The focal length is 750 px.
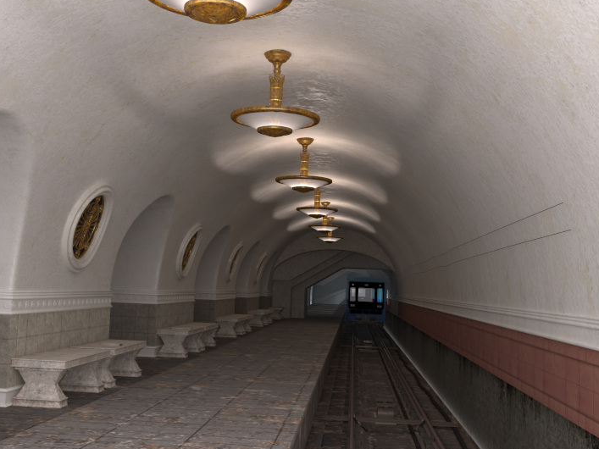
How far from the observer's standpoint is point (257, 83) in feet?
31.6

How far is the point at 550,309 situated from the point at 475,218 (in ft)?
10.3

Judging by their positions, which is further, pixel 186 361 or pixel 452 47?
pixel 186 361

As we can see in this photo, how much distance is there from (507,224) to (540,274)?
1.17 m

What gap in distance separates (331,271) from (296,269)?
217 centimetres

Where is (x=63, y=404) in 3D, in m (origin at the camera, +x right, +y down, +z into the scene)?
(-2.55, 1.95, 8.06)

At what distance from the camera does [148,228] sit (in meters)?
13.7

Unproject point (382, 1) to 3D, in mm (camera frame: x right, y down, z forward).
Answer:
(699, -1885, 6366)

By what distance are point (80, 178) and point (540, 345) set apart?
552 cm

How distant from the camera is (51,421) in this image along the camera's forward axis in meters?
7.18

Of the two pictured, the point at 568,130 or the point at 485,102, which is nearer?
the point at 568,130

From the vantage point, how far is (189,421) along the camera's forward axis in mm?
7502

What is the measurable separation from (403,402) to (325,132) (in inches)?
269

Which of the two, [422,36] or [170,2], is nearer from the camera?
[170,2]

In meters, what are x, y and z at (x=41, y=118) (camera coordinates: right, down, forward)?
(-2.51, -1.03, 7.23)

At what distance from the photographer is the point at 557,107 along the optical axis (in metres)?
5.60

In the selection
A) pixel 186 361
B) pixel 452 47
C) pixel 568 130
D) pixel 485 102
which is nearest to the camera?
pixel 568 130

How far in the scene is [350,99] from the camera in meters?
10.1

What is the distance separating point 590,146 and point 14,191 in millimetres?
5619

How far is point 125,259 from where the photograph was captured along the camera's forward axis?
1402 centimetres

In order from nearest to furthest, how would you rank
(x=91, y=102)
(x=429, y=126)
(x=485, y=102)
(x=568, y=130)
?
(x=568, y=130), (x=485, y=102), (x=91, y=102), (x=429, y=126)

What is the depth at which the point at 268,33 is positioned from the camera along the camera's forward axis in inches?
308

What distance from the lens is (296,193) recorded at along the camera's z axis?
66.4 ft
